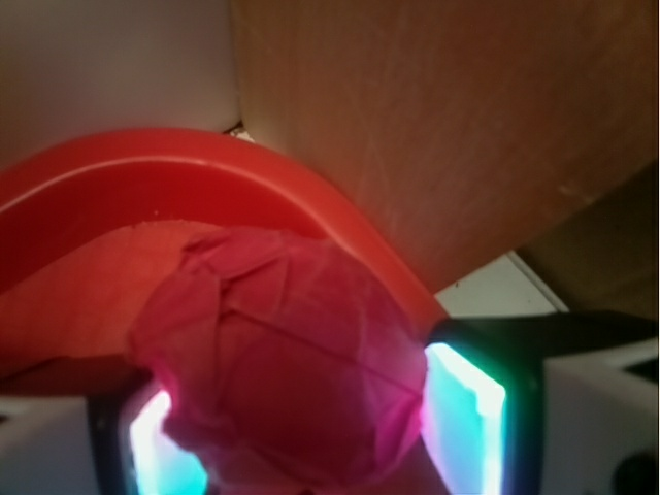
**Question:** hey which is further back, the spot at x=68, y=60 or the spot at x=560, y=263
(A) the spot at x=68, y=60
(B) the spot at x=560, y=263
**Answer:** (B) the spot at x=560, y=263

**Question:** distance from camera to the spot at x=202, y=56?
(A) 8.4 cm
(B) 15.2 cm
(C) 27.3 cm
**Answer:** (A) 8.4 cm

**Question:** Let me know the depth of the spot at x=479, y=287.
(A) 9.6 cm
(B) 20.7 cm
**Answer:** (A) 9.6 cm

**Question:** how far away is the spot at x=351, y=183 from the camera in this shot
(A) 7.4 cm
(B) 4.9 cm
**Answer:** (A) 7.4 cm

**Question:** How far does the spot at x=105, y=20 lie from the point of view of this shot?
(A) 3.6 cm
(B) 6.5 cm
(C) 11.8 cm
(D) 21.3 cm
**Answer:** (B) 6.5 cm

**Question:** Please report the distance between the lens and the spot at x=417, y=262.
(A) 6.9 cm
(B) 10.9 cm
**Answer:** (A) 6.9 cm

